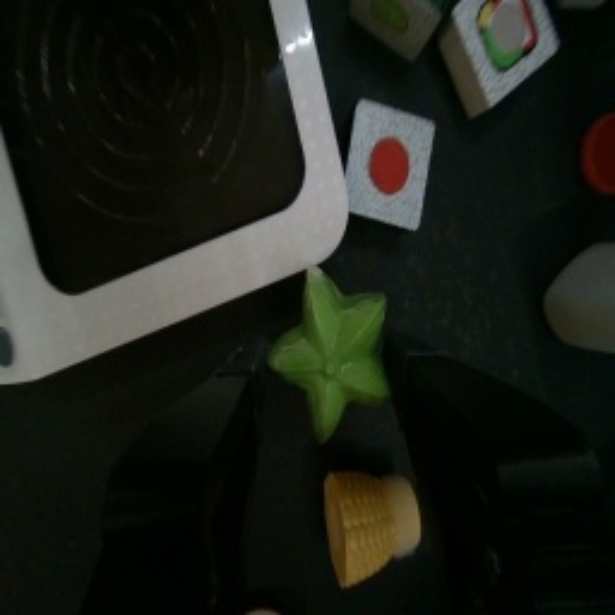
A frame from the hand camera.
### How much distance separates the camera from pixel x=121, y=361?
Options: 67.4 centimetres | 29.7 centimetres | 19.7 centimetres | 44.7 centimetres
19.7 centimetres

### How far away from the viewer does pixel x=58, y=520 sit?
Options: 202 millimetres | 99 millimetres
202 millimetres

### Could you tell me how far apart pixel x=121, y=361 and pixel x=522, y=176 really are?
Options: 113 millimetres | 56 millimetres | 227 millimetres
227 millimetres

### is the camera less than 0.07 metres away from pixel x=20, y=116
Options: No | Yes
No

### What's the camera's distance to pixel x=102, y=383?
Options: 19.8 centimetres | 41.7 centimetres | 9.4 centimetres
19.8 centimetres

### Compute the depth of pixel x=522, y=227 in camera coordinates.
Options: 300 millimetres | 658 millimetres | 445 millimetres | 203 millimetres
203 millimetres

